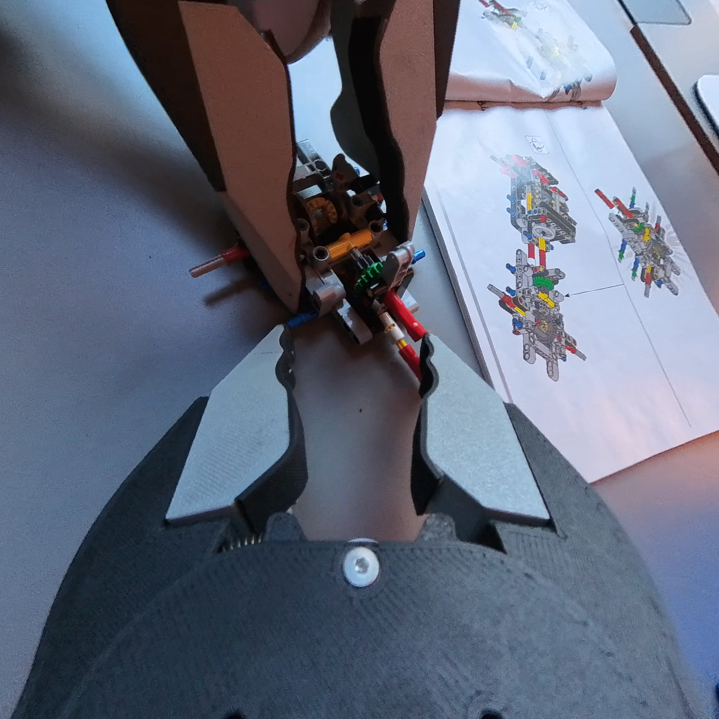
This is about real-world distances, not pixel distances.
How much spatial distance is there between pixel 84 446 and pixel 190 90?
0.437 ft

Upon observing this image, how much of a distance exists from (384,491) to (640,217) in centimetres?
27.1

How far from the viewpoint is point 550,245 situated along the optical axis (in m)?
0.200

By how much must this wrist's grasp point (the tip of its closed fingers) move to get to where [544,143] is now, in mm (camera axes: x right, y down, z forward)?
(137, -145, 70)

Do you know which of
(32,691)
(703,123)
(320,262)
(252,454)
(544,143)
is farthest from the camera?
(703,123)

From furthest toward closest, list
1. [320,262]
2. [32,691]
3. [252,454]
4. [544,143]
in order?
[544,143] > [320,262] > [252,454] > [32,691]

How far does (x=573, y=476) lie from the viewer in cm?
6.9

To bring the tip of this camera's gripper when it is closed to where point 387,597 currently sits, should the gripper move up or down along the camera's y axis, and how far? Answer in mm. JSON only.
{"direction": "down", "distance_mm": 51}

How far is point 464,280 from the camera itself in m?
0.178

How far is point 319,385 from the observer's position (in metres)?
0.149

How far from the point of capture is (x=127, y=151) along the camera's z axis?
15.7 centimetres

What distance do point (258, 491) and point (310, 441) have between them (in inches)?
3.04

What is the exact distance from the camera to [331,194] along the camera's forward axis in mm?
153

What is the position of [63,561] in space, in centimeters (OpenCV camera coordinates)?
(-11.1, 7.6, 11.3)

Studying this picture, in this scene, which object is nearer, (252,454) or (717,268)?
(252,454)

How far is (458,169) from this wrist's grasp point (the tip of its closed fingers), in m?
0.136

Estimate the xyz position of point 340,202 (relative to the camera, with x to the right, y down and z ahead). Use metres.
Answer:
(-0.009, -0.078, 0.151)

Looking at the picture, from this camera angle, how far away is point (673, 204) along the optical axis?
0.241 metres

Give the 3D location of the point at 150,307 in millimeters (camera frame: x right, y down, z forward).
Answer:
(-98, -24, 141)

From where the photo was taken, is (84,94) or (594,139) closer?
(84,94)

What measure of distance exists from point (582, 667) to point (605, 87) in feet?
1.187

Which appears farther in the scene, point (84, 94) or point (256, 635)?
point (84, 94)

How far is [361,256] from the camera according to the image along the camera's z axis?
0.142 m

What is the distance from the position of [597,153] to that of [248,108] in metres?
0.274

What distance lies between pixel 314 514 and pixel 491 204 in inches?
8.26

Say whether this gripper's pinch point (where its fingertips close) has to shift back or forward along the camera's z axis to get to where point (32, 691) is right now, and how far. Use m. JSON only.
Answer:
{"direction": "back", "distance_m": 0.112}

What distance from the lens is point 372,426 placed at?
0.150m
